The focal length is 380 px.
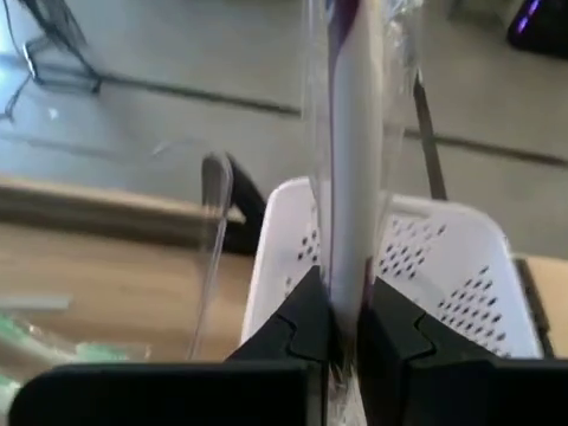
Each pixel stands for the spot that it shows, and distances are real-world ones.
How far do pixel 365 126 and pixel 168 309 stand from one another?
0.220 metres

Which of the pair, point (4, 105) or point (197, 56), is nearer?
point (4, 105)

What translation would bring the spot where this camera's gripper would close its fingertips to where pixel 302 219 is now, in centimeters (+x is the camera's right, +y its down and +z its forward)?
(-0.6, -1.5, 10.7)

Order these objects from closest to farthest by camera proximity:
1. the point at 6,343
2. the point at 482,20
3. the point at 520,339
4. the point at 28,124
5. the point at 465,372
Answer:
the point at 465,372
the point at 520,339
the point at 6,343
the point at 28,124
the point at 482,20

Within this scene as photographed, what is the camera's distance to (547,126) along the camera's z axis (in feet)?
6.620

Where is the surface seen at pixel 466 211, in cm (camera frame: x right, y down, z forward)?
(11.2, -0.1, 22.7)

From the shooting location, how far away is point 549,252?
1.453 metres

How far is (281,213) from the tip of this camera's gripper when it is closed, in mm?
99

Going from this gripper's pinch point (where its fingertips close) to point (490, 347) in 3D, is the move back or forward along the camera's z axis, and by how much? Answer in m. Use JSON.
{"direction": "forward", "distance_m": 0.093}

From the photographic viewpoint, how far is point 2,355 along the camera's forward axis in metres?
0.218

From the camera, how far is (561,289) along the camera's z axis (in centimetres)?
27.8

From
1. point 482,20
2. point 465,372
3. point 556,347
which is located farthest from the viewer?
point 482,20

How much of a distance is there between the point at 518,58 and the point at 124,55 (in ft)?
8.001

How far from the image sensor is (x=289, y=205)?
209 mm

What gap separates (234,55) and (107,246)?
1896 mm

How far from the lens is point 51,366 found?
8.57 inches

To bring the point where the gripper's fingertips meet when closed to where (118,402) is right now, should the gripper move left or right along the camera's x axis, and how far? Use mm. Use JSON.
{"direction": "left", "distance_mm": 32}

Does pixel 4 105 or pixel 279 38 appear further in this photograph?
pixel 279 38

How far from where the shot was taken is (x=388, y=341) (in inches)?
2.51

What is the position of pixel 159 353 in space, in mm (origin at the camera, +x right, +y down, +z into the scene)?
(-74, 83, 231)

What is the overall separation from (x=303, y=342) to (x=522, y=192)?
1916 millimetres

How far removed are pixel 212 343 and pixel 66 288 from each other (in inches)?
3.97

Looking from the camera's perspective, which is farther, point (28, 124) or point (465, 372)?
point (28, 124)

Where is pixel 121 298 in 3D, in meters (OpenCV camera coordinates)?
(-0.105, 0.055, 0.252)

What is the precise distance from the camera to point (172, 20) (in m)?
2.093

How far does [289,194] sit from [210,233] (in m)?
0.095

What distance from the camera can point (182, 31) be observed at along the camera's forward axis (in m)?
2.043
